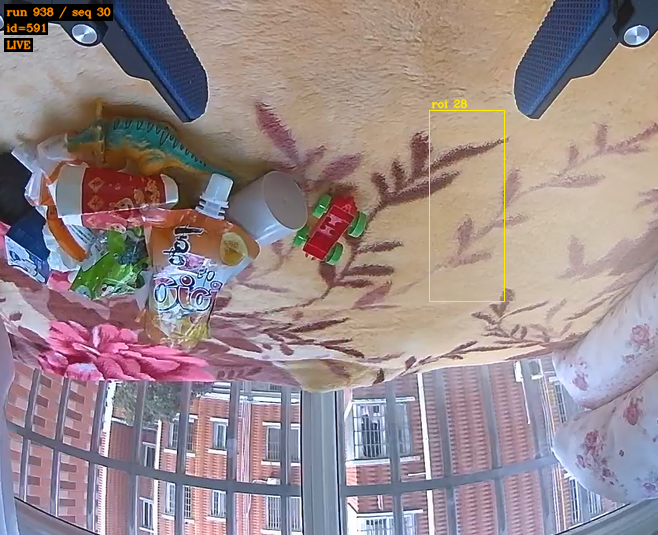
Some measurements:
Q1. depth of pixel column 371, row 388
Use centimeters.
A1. 77.8

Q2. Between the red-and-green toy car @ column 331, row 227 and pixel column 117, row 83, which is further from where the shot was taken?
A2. red-and-green toy car @ column 331, row 227

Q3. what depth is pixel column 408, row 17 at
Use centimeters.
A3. 15.0

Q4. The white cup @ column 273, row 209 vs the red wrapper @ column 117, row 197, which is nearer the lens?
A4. red wrapper

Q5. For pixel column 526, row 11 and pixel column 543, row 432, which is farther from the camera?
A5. pixel column 543, row 432

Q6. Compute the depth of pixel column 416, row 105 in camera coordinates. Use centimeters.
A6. 20.3

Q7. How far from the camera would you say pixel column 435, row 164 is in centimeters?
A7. 24.9

